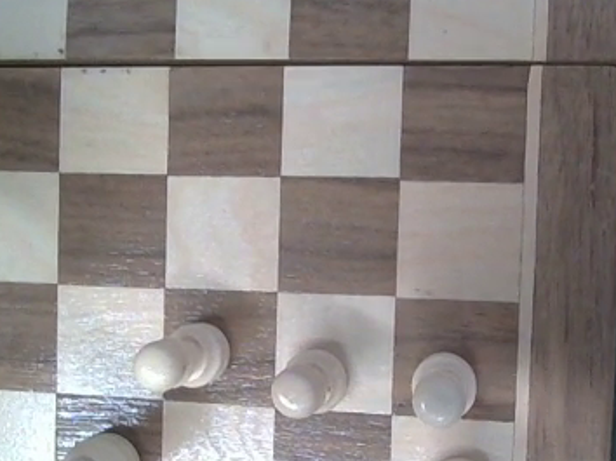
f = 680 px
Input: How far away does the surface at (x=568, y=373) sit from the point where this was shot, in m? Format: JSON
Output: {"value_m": 0.157}
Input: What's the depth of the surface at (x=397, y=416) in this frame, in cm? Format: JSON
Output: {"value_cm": 16.7}
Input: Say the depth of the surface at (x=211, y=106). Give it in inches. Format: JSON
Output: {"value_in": 7.2}
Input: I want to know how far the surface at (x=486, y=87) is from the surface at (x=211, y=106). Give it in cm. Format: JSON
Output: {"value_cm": 7.0}
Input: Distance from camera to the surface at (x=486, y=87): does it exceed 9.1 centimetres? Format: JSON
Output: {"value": true}
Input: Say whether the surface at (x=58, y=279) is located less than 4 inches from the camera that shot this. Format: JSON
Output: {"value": false}
